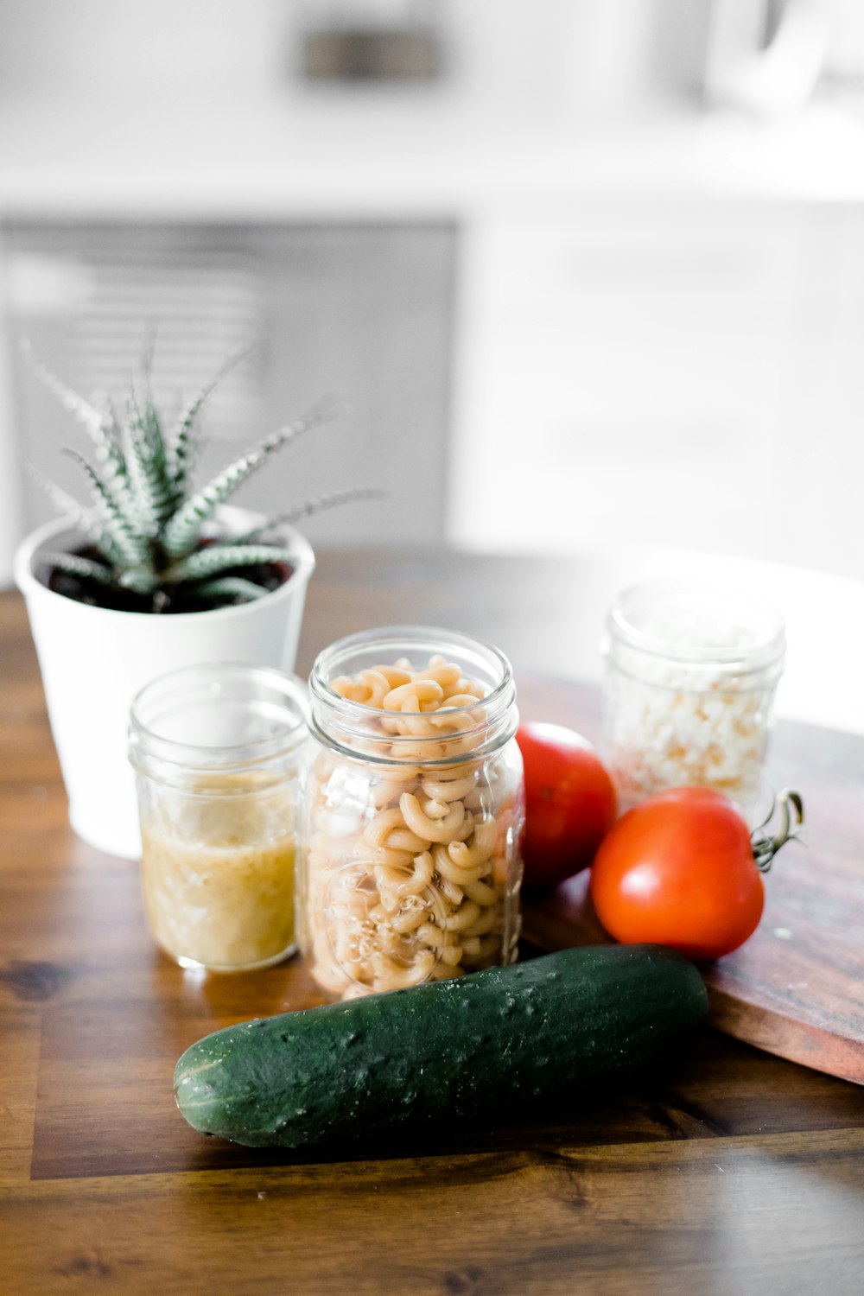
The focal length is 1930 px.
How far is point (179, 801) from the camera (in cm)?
72.7
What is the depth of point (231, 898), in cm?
71.7
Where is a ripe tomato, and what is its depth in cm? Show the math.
Pixel: (679, 875)
Opposite edges: (600, 847), (762, 905)
Size in pixels = sqrt((762 - 600)**2 + (905 - 847)**2) = 172 px
Real size ~ 6.3 cm
Depth = focal length * real size / size in pixels = 1930 * 6.3 / 172 = 70.7 cm
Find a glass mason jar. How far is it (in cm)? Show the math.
Pixel: (409, 813)
Opposite edges: (397, 987), (420, 629)
Size in pixels = sqrt((420 - 397)**2 + (987 - 629)**2) = 359 px
Real size ~ 12.7 cm
Depth = focal length * real size / size in pixels = 1930 * 12.7 / 359 = 68.3 cm
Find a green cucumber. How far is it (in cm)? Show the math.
Pixel: (438, 1046)
Opposite edges: (178, 1104), (702, 992)
Size in pixels = sqrt((702 - 178)**2 + (1104 - 992)**2) = 536 px
Real size ~ 17.9 cm
Depth = focal length * real size / size in pixels = 1930 * 17.9 / 536 = 64.5 cm
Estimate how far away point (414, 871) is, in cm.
67.2
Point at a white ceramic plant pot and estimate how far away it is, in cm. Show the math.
Pixel: (130, 661)
Opposite edges: (57, 752), (280, 529)
Size in pixels = sqrt((280 - 57)**2 + (752 - 529)**2) = 315 px
Real size ~ 12.7 cm
Depth = focal length * real size / size in pixels = 1930 * 12.7 / 315 = 77.8 cm
